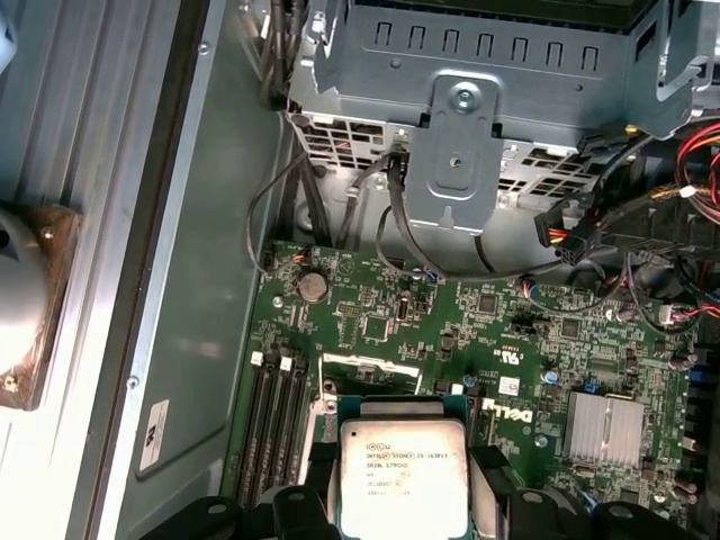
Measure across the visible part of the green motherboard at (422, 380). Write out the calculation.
Real span ≈ 30.4 cm
Opposite edges: (243, 372), (686, 393)
Apparent span = √((686 - 243)² + (393 - 372)²) = 443 px
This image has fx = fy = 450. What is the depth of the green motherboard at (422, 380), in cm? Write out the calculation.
Distance = focal length × real span / apparent span = 450 × 30.4 / 443 = 30.9 cm
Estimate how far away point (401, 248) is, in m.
0.328
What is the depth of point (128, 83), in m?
0.361
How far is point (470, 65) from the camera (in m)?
0.243
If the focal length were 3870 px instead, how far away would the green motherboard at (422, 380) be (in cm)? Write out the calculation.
Distance = focal length × real span / apparent span = 3870 × 30.4 / 443 = 265.6 cm
